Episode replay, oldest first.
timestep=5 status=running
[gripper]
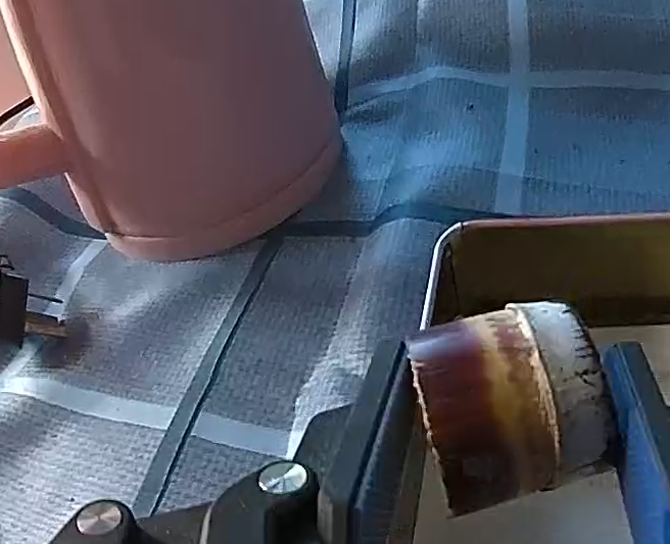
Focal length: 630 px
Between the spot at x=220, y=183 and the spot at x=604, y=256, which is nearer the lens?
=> The spot at x=604, y=256.
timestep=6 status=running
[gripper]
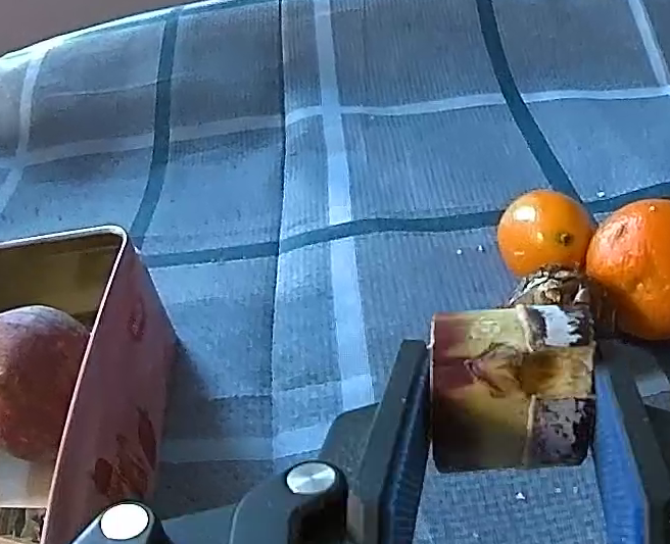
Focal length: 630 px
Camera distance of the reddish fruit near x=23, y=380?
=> Approximately 6.7 in.
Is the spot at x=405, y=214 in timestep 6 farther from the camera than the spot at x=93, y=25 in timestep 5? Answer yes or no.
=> Yes.
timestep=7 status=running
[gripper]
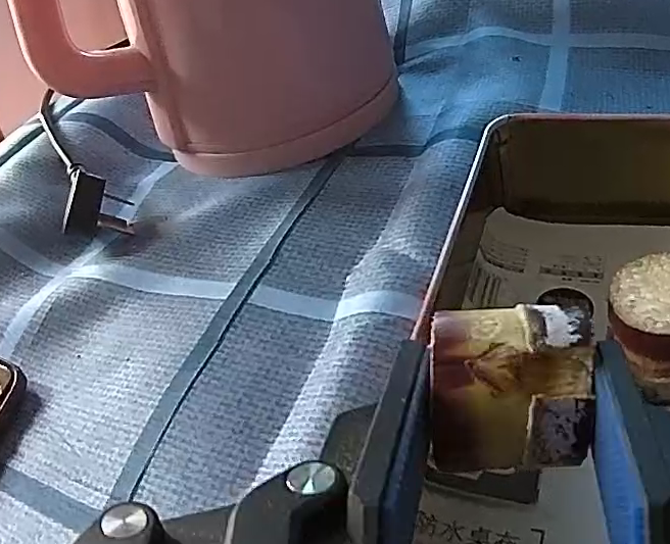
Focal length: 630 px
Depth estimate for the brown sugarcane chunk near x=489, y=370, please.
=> Approximately 4.2 in.
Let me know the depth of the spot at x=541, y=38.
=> Approximately 12.8 in.
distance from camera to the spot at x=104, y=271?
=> Approximately 10.8 in.
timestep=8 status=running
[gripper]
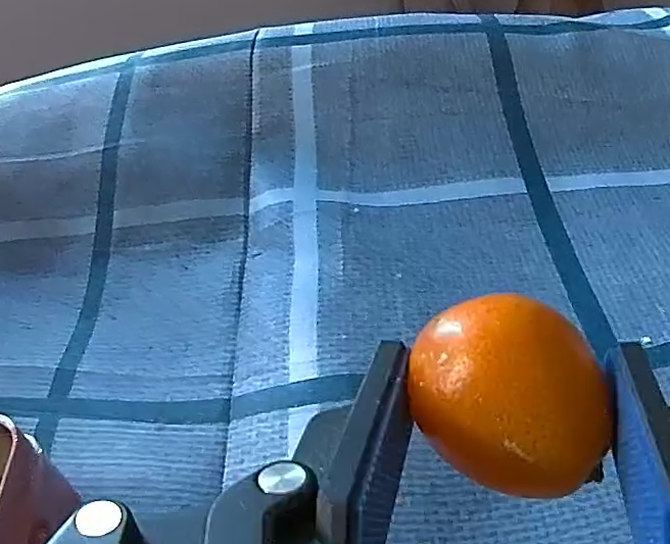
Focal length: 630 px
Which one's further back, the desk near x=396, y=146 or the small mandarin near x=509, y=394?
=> The desk.
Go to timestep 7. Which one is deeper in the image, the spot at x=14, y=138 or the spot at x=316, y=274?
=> The spot at x=14, y=138.
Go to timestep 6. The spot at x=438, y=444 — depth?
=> Approximately 4.3 in.
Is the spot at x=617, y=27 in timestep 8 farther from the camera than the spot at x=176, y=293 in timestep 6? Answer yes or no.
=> Yes.
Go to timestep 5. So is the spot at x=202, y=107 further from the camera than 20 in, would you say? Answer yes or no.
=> No.
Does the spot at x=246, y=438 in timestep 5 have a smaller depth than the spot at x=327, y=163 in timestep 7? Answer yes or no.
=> Yes.
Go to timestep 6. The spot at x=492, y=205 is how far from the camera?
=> Approximately 10.7 in.
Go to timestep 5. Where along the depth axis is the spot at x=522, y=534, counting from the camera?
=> Approximately 6.0 in.
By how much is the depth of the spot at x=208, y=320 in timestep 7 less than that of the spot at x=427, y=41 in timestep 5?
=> 3.7 in.
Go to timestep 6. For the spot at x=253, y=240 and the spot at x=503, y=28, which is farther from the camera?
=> The spot at x=503, y=28.
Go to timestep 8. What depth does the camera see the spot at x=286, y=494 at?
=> Approximately 3.2 in.
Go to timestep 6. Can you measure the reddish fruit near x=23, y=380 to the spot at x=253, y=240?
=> Approximately 5.4 in.
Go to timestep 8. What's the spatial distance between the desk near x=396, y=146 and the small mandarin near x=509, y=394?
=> Approximately 8.3 in.
